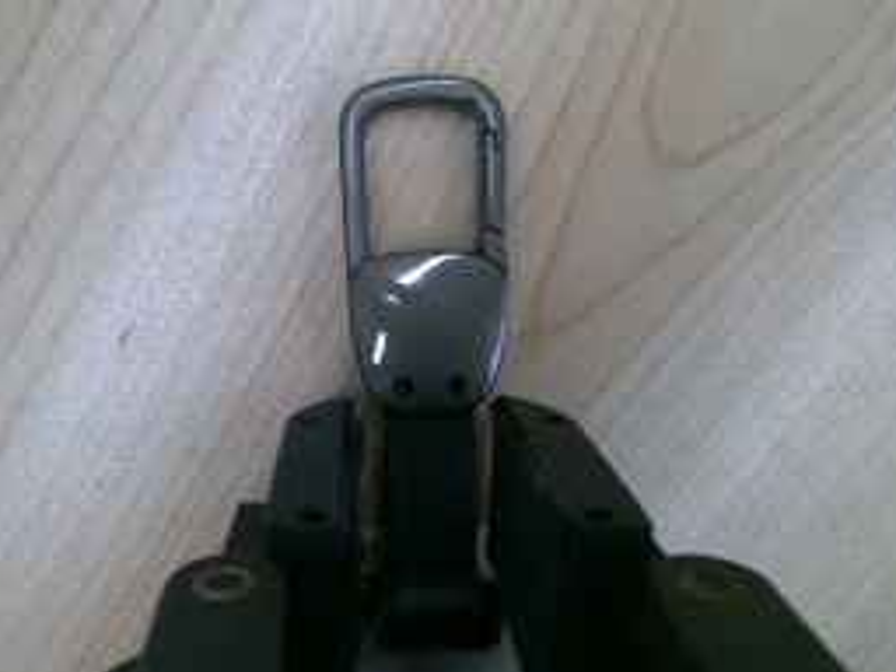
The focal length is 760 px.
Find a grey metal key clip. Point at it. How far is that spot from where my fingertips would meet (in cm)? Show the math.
Where the fingertips would meet: pixel (411, 470), depth: about 11.4 cm
Grey metal key clip: pixel (432, 320), depth: about 10.0 cm
Forward = object depth - fingertip depth = 10.0 - 11.4 = -1.4 cm
Right of the fingertips: about 0.2 cm
Down from the fingertips: about -2.1 cm
Total distance = sqrt(forward^2 + right^2 + down^2) = sqrt((-1.4)^2 + 0.2^2 + (-2.1)^2) = 2.5 cm
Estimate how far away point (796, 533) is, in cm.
11.4
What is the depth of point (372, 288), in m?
0.100
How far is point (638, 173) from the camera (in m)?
0.102
